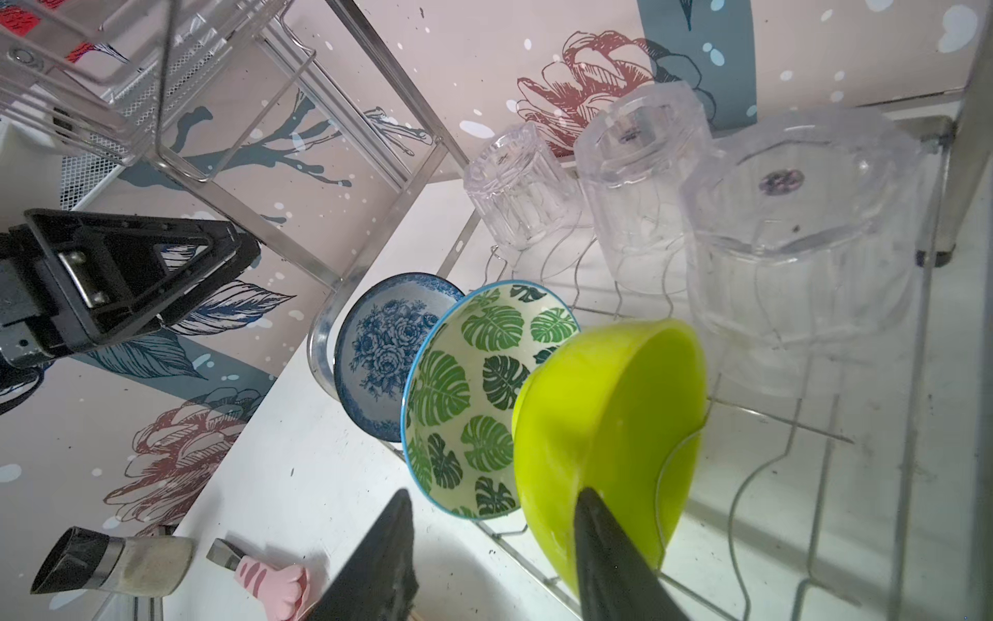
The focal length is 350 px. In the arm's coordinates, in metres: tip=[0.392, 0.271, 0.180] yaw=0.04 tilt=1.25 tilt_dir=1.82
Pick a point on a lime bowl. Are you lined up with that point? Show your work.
Lime bowl: pixel (606, 409)
Spot straight below the gripper: (546, 530)
Offset right in the picture ≈ 0.031 m
Offset up in the picture ≈ 0.028 m
Picture right, in the arm's axes = (cos(yaw), sin(yaw)) = (cos(0.04), sin(0.04)) = (0.999, 0.040)
Picture up, in the arm's axes = (-sin(yaw), cos(yaw)) = (-0.040, 0.999)
Move = offset right × picture right + offset up × picture up = 0.031 × (0.999, 0.040) + 0.028 × (-0.040, 0.999) = (0.030, 0.029) m
Goal = tip + move = (0.392, 0.271) + (0.030, 0.029) = (0.422, 0.300) m
Length of the move = √(0.030² + 0.029²) = 0.042 m
Lined up (within 0.02 m)? 0.042 ≥ 0.02, so no
